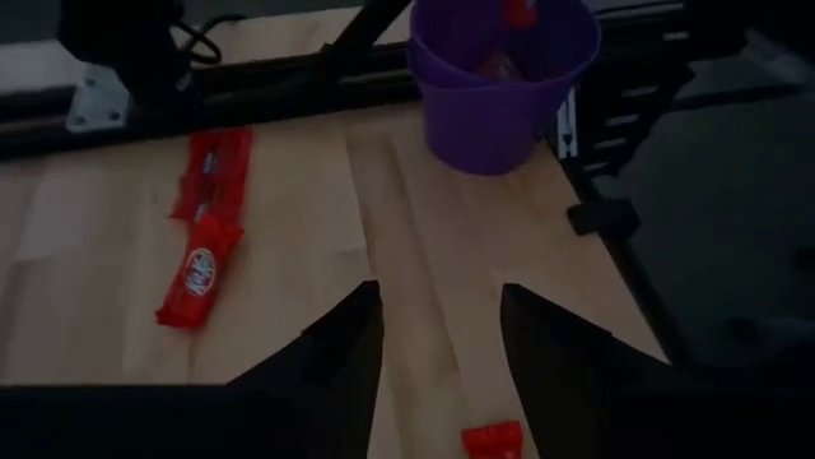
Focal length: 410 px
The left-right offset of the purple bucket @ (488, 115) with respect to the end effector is 4.9cm right.
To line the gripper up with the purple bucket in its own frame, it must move 3.3cm up.
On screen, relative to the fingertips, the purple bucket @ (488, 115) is higher.
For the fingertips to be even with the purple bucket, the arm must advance 23.0cm.
